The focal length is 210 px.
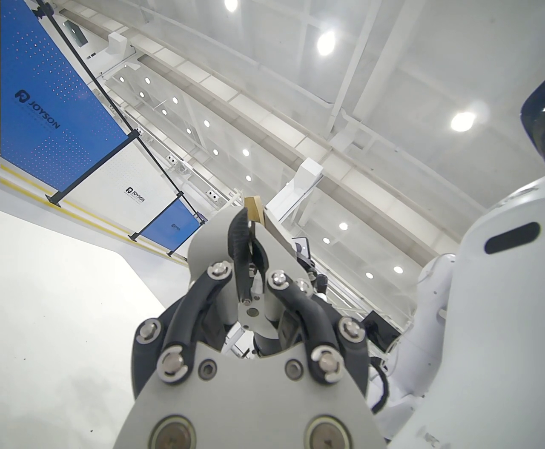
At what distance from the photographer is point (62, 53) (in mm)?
1342

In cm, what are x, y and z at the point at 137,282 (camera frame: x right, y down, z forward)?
(-38.5, 17.8, 63.8)

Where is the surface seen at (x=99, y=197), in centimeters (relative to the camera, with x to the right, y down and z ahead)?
(-193.4, -35.4, 241.1)

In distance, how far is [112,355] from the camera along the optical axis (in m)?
0.330

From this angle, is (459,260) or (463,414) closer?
(463,414)

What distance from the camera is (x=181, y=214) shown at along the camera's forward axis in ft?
12.842

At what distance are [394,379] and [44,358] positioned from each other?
584 mm

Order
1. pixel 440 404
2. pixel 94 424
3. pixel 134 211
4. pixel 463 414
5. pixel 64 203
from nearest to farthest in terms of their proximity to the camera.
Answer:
1. pixel 463 414
2. pixel 440 404
3. pixel 94 424
4. pixel 64 203
5. pixel 134 211

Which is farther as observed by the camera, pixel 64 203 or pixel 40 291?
pixel 64 203

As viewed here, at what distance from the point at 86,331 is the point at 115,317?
3.71 inches

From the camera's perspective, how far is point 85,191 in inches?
87.77

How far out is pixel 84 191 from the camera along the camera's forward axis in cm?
221.0

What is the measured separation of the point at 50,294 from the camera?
32.0cm

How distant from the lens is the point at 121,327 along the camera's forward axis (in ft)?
1.335

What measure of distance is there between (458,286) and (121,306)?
635 millimetres

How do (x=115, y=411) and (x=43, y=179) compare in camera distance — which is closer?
(x=115, y=411)

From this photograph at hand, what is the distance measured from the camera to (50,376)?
21.6 centimetres

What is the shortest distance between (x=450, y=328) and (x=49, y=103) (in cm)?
255.2

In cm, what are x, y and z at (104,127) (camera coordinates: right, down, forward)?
(-153.3, -99.4, 194.2)

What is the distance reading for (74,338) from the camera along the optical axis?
0.293 m

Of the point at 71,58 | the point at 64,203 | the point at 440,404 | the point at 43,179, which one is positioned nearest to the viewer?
the point at 440,404

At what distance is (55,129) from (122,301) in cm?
209.8

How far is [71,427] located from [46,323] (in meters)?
0.154
